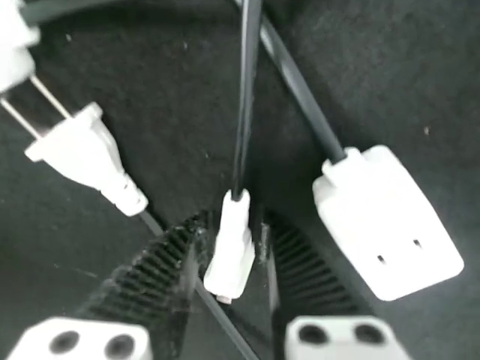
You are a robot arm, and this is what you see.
[request] Is the white outlet socket's width under 1cm?
[reply] no
[request] How far from the white outlet socket at (386,222) is the small white two-prong plug at (230,252)?
[reply] A straight line from the small white two-prong plug to the white outlet socket would be 5.0cm long.
